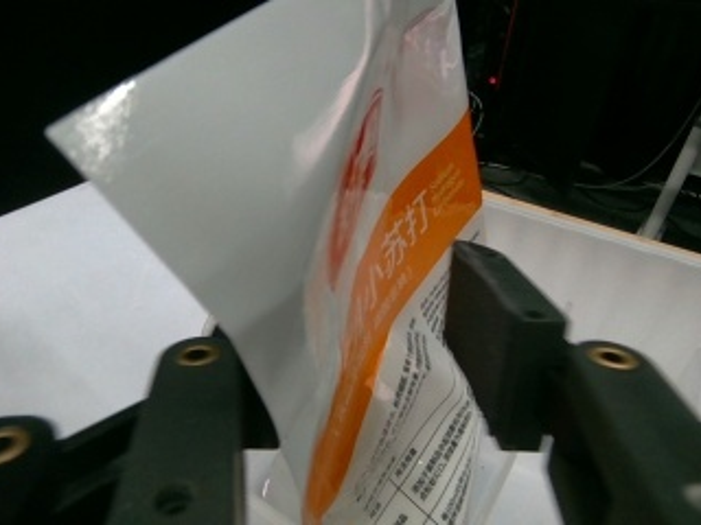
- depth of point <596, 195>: 1.80m
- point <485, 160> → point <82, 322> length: 1.82m
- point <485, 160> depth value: 1.90m
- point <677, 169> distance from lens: 1.35m
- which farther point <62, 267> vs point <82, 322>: point <62, 267>
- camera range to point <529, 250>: 0.20m
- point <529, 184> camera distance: 1.82m
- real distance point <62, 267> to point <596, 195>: 1.87m
